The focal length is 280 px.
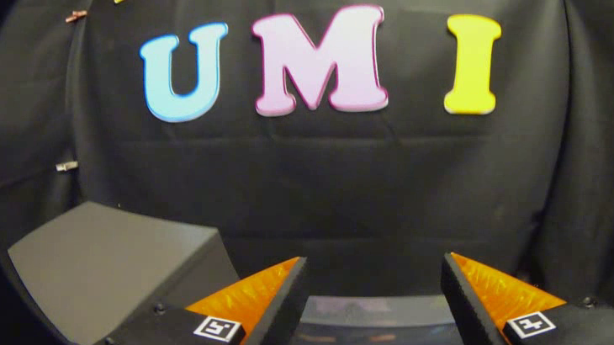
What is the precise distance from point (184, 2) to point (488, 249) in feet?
3.313

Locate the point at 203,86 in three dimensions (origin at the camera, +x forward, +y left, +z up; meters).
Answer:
(0.546, 0.234, 0.203)

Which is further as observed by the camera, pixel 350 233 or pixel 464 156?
pixel 350 233

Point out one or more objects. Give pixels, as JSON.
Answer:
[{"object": "plain grey box", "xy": [109, 263]}]

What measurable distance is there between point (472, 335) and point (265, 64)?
55.0 centimetres

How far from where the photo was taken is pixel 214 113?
0.570 m

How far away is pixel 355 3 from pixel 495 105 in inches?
14.30

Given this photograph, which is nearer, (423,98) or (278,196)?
(423,98)

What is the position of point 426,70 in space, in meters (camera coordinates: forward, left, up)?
(0.441, -0.214, 0.218)

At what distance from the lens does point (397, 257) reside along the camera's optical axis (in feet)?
2.036

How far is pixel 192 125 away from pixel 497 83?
66.3cm

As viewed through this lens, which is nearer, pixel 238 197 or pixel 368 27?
pixel 368 27

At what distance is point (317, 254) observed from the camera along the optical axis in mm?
663

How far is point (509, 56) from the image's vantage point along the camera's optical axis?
15.27 inches

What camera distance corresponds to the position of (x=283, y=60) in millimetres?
490

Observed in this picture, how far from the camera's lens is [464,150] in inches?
19.24

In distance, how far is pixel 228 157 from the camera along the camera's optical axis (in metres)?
0.610

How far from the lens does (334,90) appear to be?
19.49 inches
